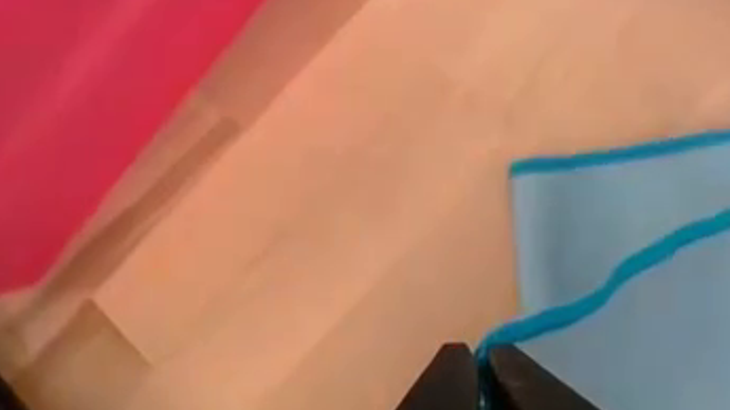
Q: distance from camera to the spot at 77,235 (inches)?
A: 12.9 inches
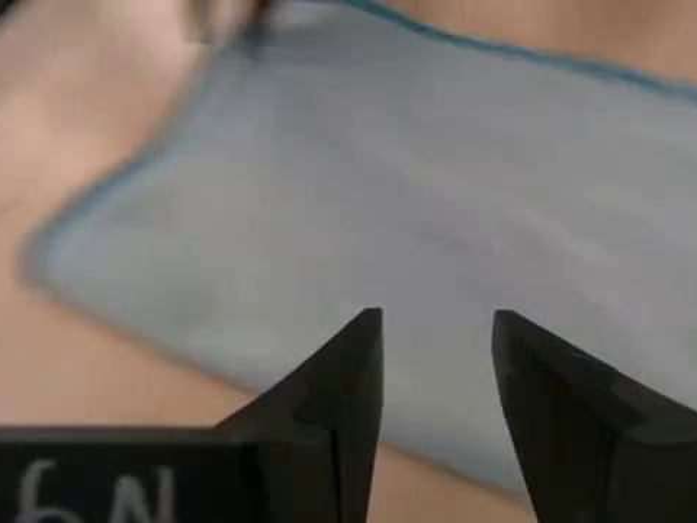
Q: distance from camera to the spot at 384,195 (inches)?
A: 7.9 inches
